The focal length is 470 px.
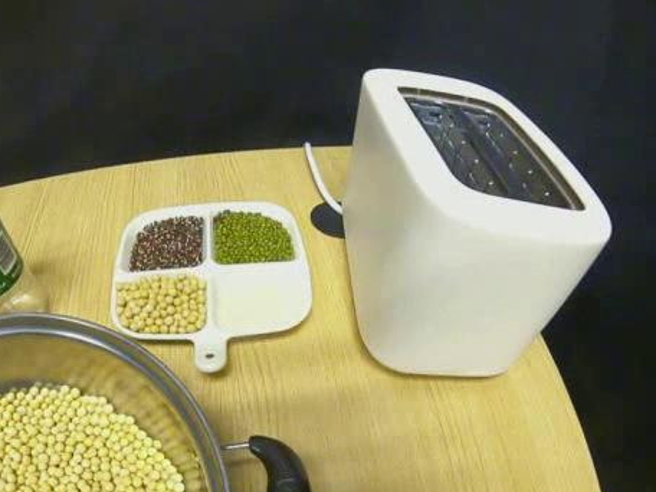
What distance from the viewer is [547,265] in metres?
0.23

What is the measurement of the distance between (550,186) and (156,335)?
0.939 feet

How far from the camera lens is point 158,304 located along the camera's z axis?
1.026ft

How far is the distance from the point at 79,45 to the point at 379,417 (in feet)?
1.72

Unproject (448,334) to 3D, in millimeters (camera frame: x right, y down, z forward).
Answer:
(75, 56, 270)

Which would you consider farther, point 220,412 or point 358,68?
point 358,68

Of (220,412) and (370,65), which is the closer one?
(220,412)

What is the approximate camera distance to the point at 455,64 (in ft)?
1.77

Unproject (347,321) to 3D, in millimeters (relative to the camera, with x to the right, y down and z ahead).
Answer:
(15, 63, 344)

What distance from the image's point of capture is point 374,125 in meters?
0.30

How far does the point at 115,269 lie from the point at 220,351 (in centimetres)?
13.0

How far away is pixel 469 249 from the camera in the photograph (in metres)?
0.22

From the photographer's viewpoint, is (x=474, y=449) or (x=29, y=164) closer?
(x=474, y=449)

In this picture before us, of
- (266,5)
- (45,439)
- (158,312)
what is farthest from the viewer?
(266,5)

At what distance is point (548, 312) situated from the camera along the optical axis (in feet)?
0.85

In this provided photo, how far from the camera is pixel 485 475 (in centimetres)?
25.6

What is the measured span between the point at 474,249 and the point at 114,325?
26.6 cm

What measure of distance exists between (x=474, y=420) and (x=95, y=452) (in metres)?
0.26

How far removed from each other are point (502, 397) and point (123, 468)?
0.27m

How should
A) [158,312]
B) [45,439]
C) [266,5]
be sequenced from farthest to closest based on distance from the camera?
[266,5], [158,312], [45,439]

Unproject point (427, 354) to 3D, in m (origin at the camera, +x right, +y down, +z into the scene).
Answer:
(0.066, 0.074, 0.284)

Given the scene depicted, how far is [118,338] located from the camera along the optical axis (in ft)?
0.76

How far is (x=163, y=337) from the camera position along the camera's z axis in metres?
0.29
